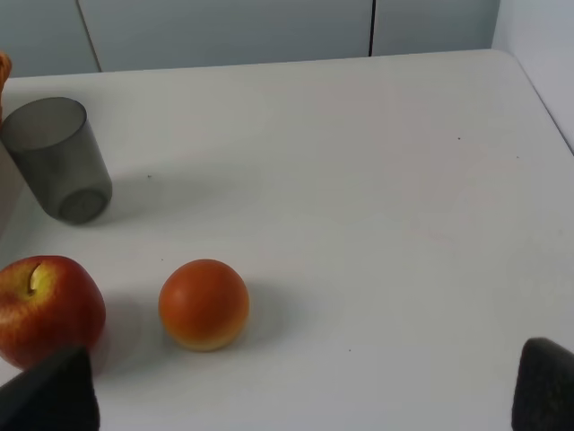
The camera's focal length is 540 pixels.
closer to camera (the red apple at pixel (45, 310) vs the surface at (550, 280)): red apple at pixel (45, 310)
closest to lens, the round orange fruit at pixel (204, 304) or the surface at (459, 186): round orange fruit at pixel (204, 304)
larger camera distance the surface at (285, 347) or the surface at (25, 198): surface at (25, 198)
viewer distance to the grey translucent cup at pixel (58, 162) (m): 0.455
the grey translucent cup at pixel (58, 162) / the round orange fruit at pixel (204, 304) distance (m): 0.181
